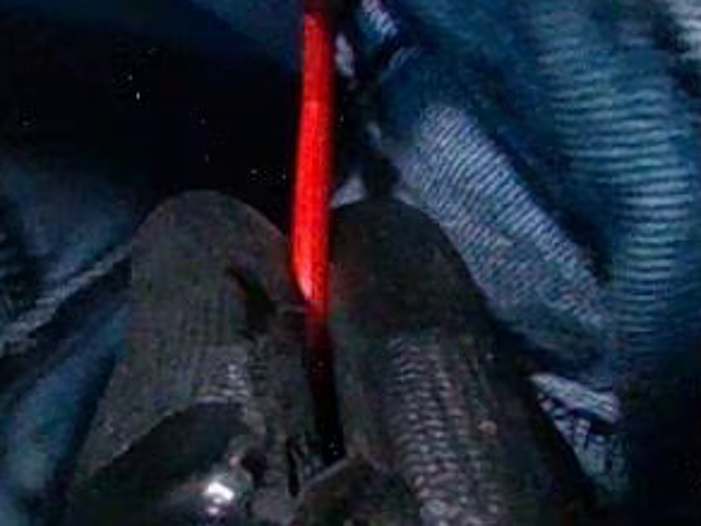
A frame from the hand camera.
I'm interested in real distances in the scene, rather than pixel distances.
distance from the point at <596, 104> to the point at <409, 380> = 1 inch
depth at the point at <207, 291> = 3 inches
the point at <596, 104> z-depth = 3 inches
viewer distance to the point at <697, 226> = 3 inches
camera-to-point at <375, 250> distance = 3 inches
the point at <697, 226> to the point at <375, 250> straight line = 1 inch
